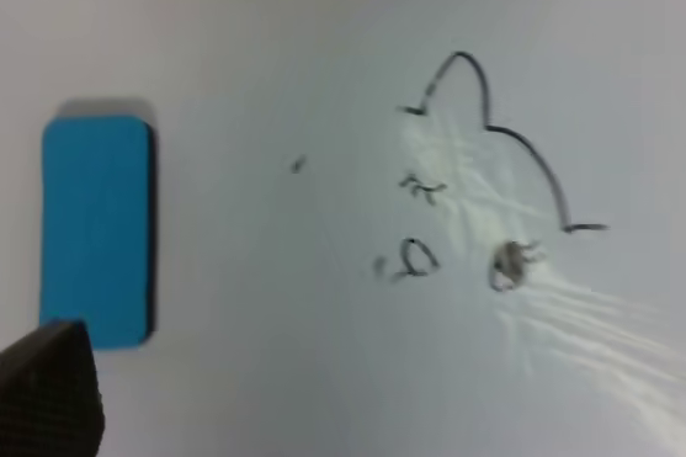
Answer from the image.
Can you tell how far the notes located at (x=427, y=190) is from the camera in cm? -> approximately 34.7cm
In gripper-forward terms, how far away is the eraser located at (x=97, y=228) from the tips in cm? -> approximately 21.3cm
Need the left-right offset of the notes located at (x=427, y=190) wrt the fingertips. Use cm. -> right by 1.9cm
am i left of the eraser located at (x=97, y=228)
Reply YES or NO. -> NO
